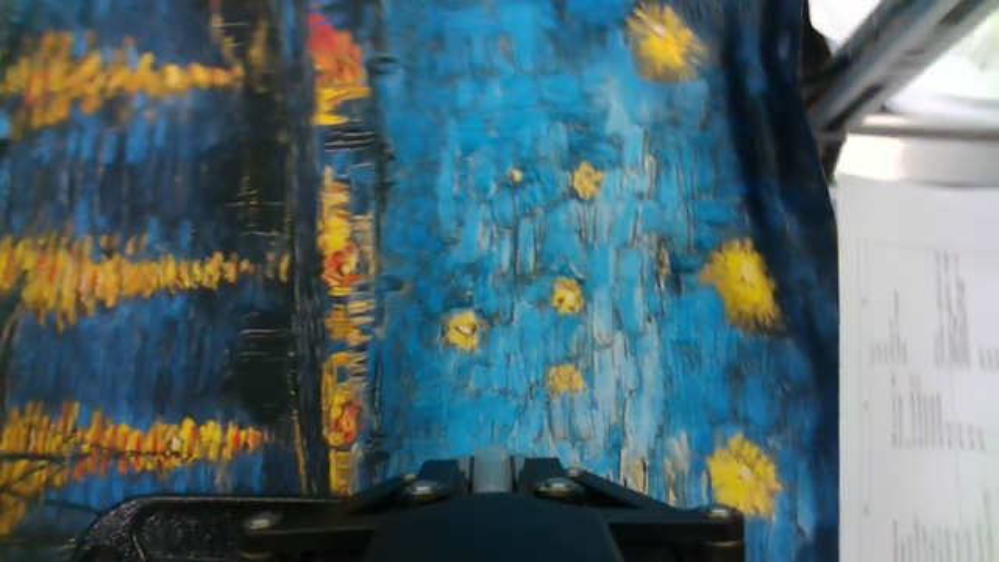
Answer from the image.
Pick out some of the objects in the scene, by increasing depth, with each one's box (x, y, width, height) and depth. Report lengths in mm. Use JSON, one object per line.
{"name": "metal bar", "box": [809, 0, 190, 142], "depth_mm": 343}
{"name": "white printed paper", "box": [837, 178, 162, 384], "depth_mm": 461}
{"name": "blue painted cloth", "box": [0, 0, 838, 560], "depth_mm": 476}
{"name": "metal bar", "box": [851, 114, 148, 28], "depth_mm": 491}

